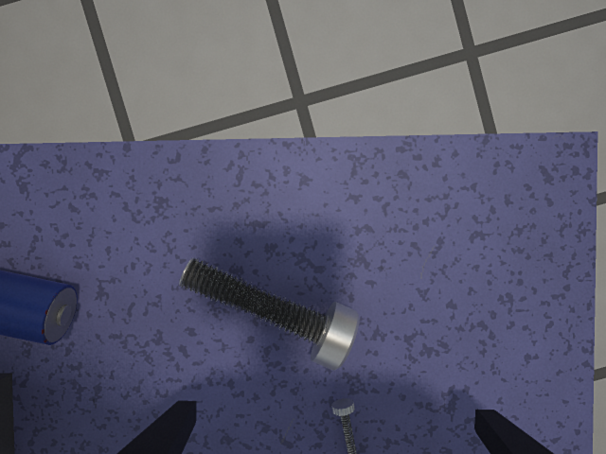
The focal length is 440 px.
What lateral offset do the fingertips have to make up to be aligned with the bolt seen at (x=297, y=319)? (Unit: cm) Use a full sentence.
I need to move sideways to line up with the bolt seen at (x=297, y=319), and the move is 1.1 centimetres left.
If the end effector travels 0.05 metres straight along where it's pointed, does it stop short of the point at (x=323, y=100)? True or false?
false
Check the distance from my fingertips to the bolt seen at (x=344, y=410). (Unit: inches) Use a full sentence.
The distance from the fingertips to the bolt seen at (x=344, y=410) is 0.6 inches.
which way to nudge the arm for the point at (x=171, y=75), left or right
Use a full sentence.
Measured against the claw, the point at (x=171, y=75) lies left.
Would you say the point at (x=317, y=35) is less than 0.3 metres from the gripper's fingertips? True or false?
true
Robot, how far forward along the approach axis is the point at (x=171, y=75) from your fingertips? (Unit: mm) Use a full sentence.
Looking down the gripper's axis, the fingertips are behind the point at (x=171, y=75) by 23 millimetres.
